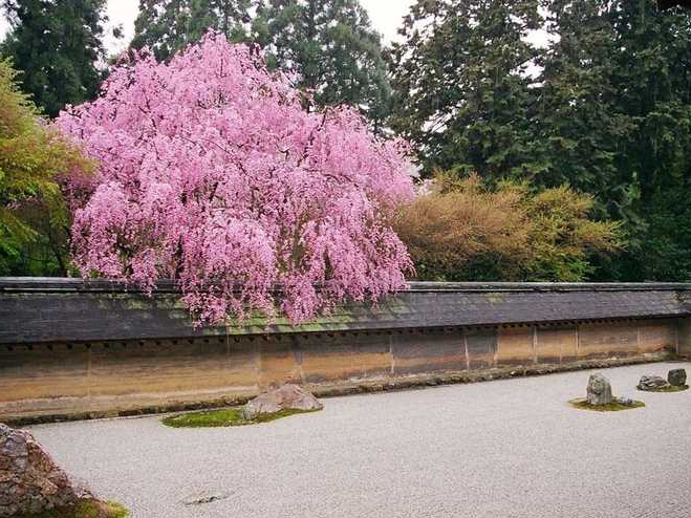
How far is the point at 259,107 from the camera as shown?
13326 millimetres

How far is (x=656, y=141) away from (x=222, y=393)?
22.5m

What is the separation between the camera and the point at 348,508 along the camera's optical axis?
5.60 metres

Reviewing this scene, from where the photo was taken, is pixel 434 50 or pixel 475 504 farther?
pixel 434 50

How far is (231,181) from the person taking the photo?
11510mm

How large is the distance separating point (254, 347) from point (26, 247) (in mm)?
7172

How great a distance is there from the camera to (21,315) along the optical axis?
29.3ft

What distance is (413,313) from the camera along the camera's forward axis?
12.8m

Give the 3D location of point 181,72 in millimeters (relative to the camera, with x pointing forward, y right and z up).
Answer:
(13177, -3514, 3997)

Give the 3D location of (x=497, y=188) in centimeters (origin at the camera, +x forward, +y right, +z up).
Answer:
(2335, 567, 265)

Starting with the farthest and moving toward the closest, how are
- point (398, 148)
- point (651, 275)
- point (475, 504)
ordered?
point (651, 275)
point (398, 148)
point (475, 504)

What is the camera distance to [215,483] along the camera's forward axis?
6.26 m

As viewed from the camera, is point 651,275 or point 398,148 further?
point 651,275

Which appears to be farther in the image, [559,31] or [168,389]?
[559,31]

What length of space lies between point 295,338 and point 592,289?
29.2 feet

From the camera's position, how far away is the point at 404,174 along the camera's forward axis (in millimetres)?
15999

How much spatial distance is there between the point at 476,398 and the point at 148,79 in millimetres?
9403

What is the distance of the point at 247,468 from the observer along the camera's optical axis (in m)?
6.83

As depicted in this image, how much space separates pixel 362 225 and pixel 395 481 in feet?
23.1

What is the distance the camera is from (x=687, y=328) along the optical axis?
17256mm

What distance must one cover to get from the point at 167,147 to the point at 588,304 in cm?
1084

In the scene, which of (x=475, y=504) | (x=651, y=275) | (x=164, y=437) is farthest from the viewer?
(x=651, y=275)

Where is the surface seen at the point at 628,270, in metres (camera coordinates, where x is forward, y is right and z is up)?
(27.24, 12.21, -0.47)
